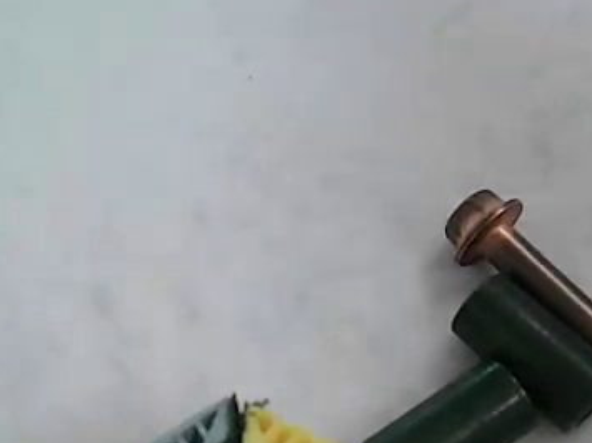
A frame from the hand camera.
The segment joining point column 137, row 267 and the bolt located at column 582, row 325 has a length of 12.0 centimetres.
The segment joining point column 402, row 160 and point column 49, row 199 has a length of 10.8 centimetres.
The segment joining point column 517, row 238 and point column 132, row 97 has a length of 13.0 centimetres.
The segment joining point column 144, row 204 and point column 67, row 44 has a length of 7.4 centimetres.
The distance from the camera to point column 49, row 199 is 23.3 centimetres.
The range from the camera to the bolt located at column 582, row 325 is 17.7 centimetres.
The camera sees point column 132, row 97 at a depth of 24.6 centimetres.
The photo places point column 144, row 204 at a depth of 22.5 centimetres.
